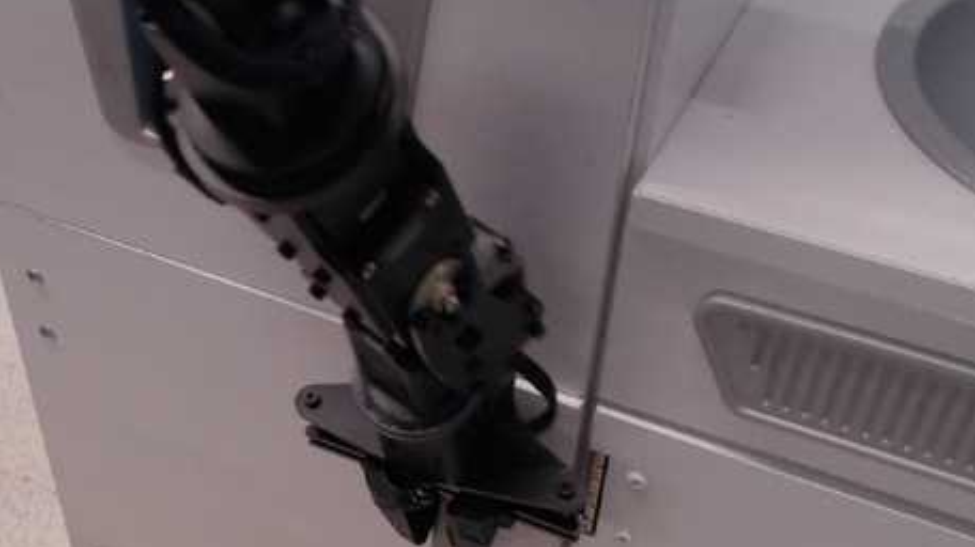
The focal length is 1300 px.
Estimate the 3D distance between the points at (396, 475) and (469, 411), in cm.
6.9
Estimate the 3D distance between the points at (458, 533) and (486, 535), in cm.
1.2
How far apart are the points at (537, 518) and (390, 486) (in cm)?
5.1
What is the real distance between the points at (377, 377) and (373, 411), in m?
0.011
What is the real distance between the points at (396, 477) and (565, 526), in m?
0.059
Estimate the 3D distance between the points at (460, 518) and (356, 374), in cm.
7.1
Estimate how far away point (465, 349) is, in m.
0.349
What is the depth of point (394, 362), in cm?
35.2
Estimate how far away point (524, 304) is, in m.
0.356
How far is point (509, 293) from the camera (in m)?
0.361
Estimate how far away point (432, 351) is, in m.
0.334
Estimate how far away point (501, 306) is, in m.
0.344
